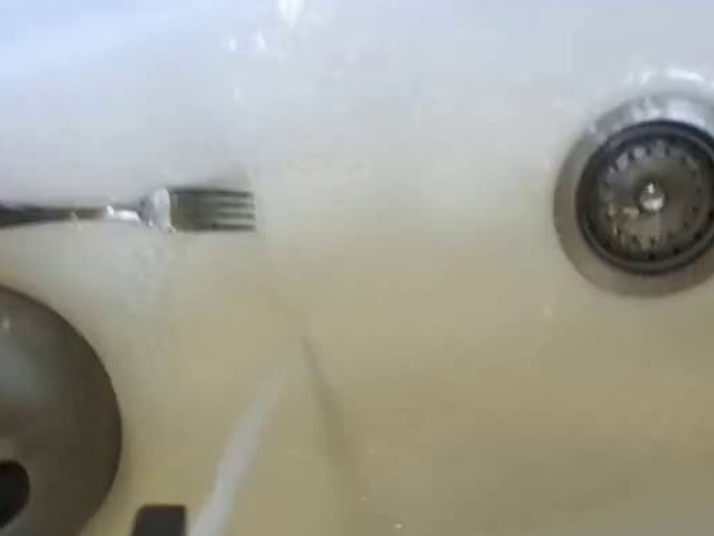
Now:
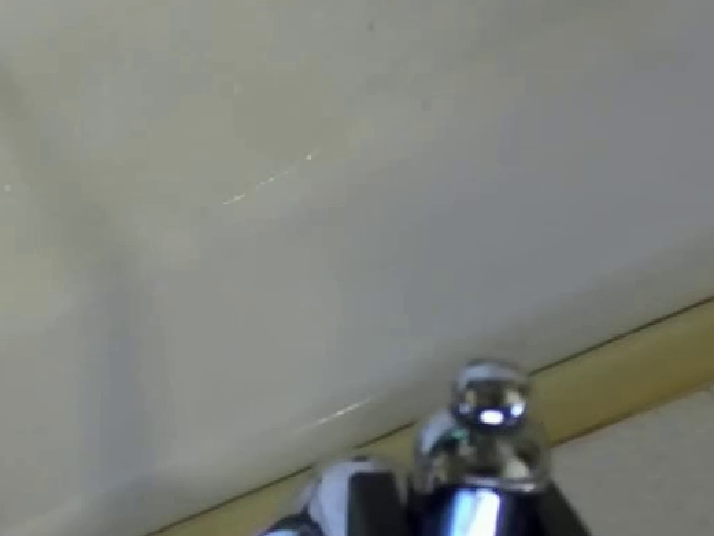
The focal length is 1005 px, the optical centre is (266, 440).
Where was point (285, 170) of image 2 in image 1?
[533, 523]
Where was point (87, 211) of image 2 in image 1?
[373, 522]
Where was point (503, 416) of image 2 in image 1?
moved
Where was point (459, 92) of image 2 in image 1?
[682, 494]
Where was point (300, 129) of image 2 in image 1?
[551, 496]
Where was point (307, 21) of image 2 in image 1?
[572, 424]
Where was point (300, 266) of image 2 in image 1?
out of view
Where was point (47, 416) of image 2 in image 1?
out of view
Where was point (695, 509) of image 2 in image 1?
out of view
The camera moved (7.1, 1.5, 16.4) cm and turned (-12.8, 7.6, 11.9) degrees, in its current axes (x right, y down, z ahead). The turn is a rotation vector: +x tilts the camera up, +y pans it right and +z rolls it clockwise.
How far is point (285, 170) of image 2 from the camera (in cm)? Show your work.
Match in image 1: (533, 523)
Lens distortion: small
With the camera's turn undone = (533, 523) rotated by (12.8, -7.6, -11.9) degrees = (385, 257)
Shift in x = 385 - 285 = 100 px
Pixels from centre = 385 - 266 = 119 px
Depth = (focal length · move right - pixels from centre · move ahead) / shift = (1005 · 7.1 - 119 · 16.4) / 100 = (7135.5 - 1951.6) / 100 = 5183.9 / 100 = 51.8 cm
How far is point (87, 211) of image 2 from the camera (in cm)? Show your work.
Match in image 1: (373, 522)
Lens distortion: small
With the camera's turn undone = (373, 522) rotated by (12.8, -7.6, -11.9) degrees = (231, 288)
Shift in x = 231 - 87 = 144 px
Pixels from centre = 231 - 266 = -35 px
Depth = (focal length · move right - pixels from centre · move ahead) / shift = (1005 · 7.1 - (-35) · 16.4) / 144 = (7135.5 - (-574)) / 144 = 7709.5 / 144 = 53.5 cm
